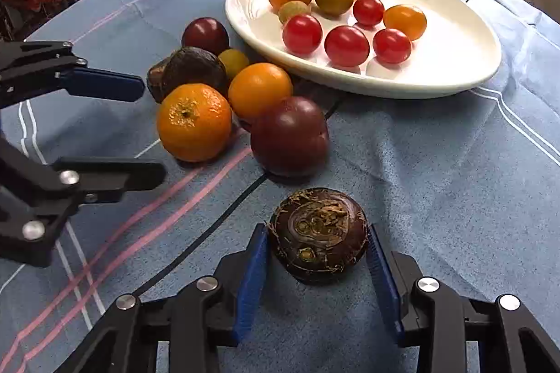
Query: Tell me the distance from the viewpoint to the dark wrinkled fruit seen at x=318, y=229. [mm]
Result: 111 millimeters.
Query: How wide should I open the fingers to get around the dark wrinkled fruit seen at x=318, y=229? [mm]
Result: 41 millimeters.
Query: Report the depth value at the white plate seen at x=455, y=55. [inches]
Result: 8.9 inches.
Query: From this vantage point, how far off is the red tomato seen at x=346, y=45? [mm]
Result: 177 millimeters.
